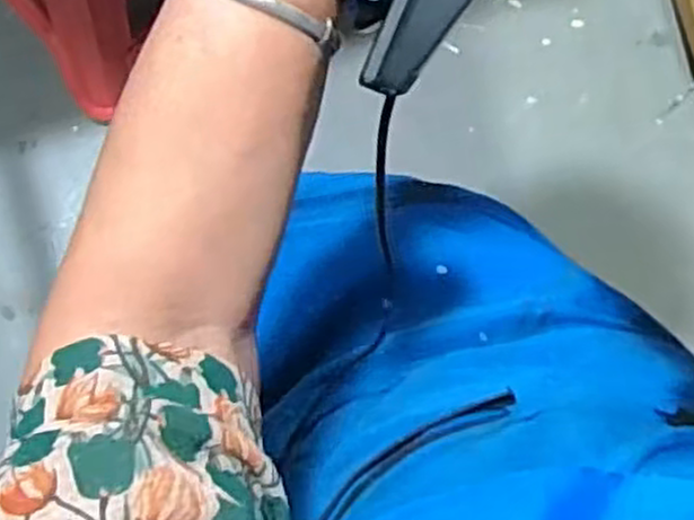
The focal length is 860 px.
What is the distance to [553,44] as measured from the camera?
1217 millimetres

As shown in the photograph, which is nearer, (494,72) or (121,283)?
(121,283)

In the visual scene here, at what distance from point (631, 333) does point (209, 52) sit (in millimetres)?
423

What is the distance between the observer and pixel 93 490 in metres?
0.20

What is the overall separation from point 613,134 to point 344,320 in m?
0.78

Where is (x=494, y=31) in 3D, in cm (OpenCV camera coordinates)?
(19.8, -31.8, 119.2)

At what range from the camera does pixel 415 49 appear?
0.29 m

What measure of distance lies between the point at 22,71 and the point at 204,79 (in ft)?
3.38

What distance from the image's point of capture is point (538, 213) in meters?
1.22

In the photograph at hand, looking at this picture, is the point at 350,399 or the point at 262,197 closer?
the point at 262,197

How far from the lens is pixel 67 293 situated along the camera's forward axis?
253mm

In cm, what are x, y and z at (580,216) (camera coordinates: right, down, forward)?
(31.2, -6.5, 122.8)

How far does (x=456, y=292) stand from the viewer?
1.995 ft

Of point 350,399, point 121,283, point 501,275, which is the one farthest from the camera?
point 501,275

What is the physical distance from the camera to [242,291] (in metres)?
0.27

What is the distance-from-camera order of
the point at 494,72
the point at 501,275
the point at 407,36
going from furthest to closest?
the point at 494,72 → the point at 501,275 → the point at 407,36

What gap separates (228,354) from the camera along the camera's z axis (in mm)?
263

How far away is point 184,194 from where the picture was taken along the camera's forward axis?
0.809ft

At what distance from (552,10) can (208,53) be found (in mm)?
1067

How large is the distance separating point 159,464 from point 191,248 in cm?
6.9

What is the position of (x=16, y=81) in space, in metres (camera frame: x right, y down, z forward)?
(-0.475, -0.255, 1.156)

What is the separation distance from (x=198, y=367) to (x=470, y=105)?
982mm
